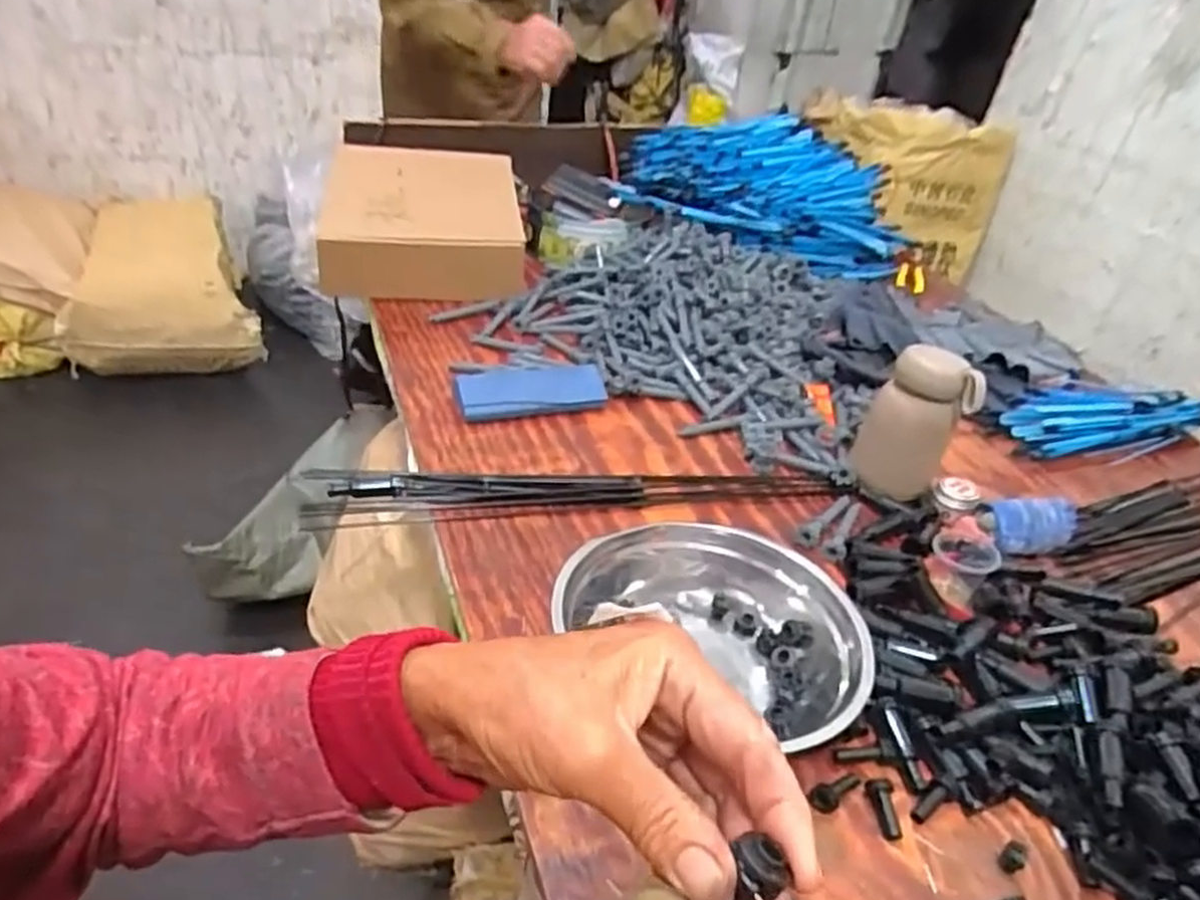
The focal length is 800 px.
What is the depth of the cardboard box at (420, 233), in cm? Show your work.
Opposite edges: (316, 226), (524, 226)
Actual span ≈ 30.1 cm
Span in pixels = 524 - 316 = 208 px
Distance from the camera = focal length · actual span / span in pixels = 800 · 30.1 / 208 = 115.8 cm
